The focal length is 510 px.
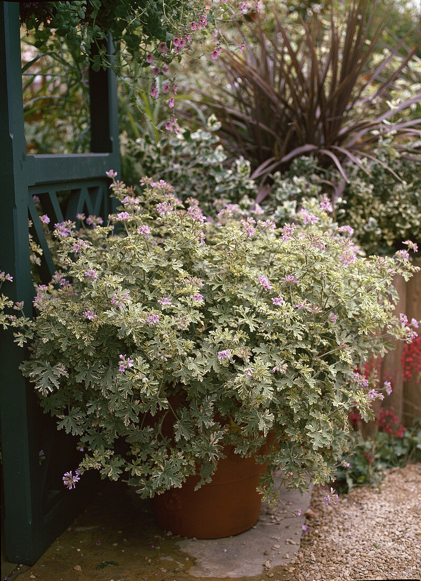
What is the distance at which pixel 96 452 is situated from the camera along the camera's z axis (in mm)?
1477

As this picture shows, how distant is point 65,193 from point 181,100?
875mm

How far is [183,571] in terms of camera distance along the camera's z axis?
5.32 ft

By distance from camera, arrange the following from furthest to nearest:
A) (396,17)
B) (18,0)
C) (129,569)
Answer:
(396,17)
(129,569)
(18,0)

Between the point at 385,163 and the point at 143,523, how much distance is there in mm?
1981

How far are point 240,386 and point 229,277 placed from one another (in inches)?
15.6

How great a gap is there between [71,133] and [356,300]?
8.49ft

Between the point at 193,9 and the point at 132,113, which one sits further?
the point at 132,113

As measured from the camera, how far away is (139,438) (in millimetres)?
1485

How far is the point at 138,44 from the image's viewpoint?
170 cm

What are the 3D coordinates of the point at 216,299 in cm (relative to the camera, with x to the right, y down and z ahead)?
(2, 3, 154)

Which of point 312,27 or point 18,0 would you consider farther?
point 312,27

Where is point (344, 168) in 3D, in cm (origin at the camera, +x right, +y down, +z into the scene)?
(71, -65, 269)

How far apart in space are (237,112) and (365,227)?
3.22 ft

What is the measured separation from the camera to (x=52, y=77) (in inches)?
107

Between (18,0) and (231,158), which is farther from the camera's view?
(231,158)

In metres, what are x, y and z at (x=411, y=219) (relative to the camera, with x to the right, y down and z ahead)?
(0.98, -0.35, 2.47)

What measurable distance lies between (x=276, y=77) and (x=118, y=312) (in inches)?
112

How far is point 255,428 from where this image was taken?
1.45m

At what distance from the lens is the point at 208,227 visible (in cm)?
195

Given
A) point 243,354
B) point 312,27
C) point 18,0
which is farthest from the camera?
point 312,27

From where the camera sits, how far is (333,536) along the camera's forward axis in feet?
6.01

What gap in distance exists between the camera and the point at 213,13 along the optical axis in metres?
1.71
